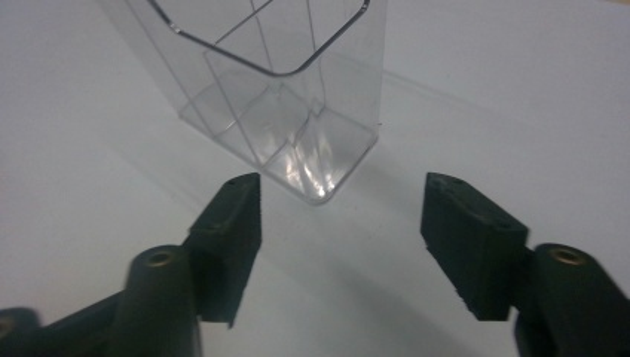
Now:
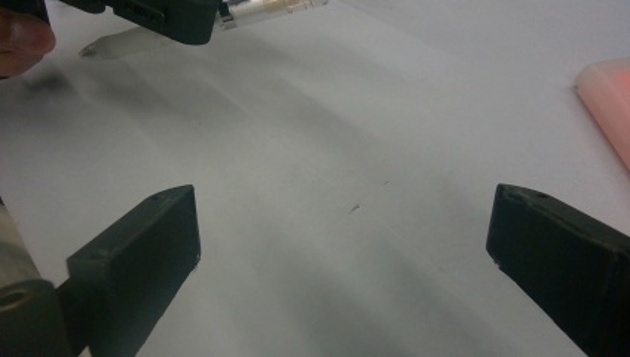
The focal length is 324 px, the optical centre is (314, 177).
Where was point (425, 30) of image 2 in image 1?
[324, 283]
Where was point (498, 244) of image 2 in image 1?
on the gripper
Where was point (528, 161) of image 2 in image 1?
out of view
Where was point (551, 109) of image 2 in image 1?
out of view
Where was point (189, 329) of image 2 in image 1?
out of view
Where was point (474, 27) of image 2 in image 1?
[385, 277]
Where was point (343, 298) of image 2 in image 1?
out of view
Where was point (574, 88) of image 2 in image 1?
out of view
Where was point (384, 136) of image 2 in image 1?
out of view
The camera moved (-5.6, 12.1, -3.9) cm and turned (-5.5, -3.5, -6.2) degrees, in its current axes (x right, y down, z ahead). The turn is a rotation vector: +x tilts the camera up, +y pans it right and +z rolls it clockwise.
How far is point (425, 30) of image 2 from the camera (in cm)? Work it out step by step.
Same point in image 1: (324, 283)
Lens distortion: small
Without the rotation = (324, 283) rotated by (5.5, 3.5, 6.2) degrees = (334, 251)
Shift in y = 251 - 30 = 221 px
Pixels from centre = 251 - 177 = 74 px
Depth = (focal length * move down - pixels from centre * move ahead) / shift = (324 * 12.1 - 74 * (-3.9)) / 221 = (3920.4 - (-288.6)) / 221 = 4209 / 221 = 19.0 cm
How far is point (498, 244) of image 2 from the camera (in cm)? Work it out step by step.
Same point in image 1: it moves with the camera, so can't triangulate
Depth by eye ≈ 8.1 cm
